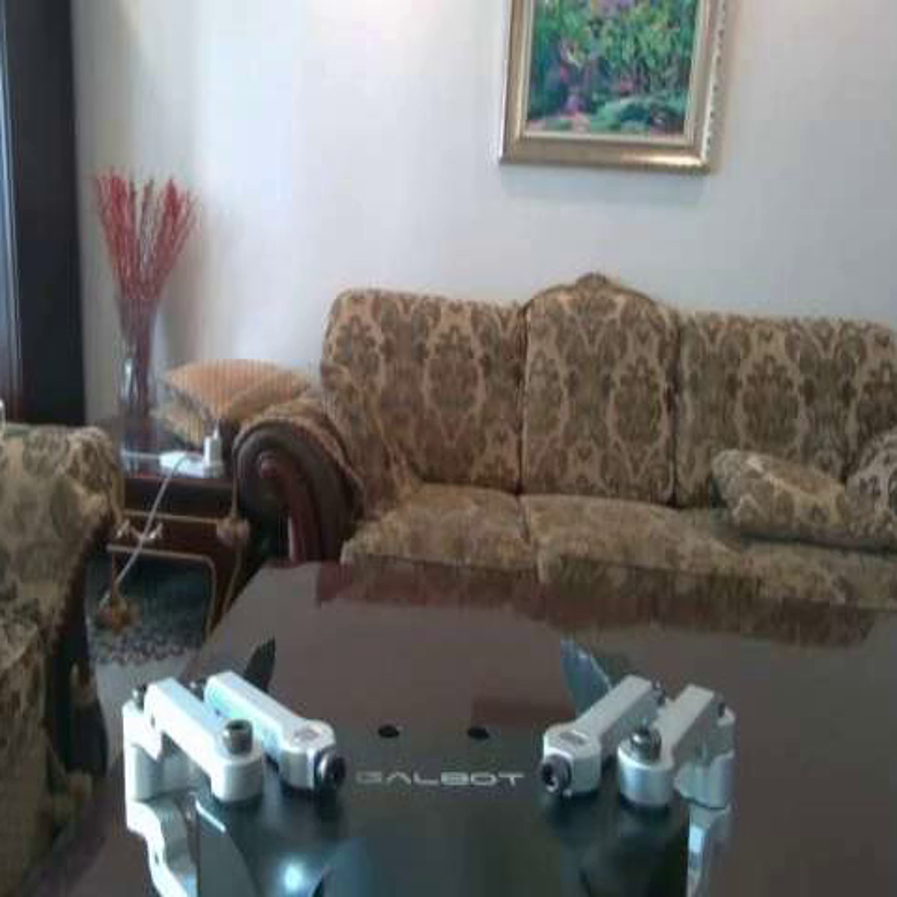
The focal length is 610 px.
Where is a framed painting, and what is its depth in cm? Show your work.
Position in the image: (612, 79)
Edges: (506, 75), (717, 86)
Size in the image = √((717 − 506)² + (86 − 75)²) = 211 px
Physical size ≈ 79.2 cm
Depth = focal length × physical size / size in the image = 610 × 79.2 / 211 = 229.0 cm
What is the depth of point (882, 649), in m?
1.058
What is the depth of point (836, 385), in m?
2.077
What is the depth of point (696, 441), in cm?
213.0
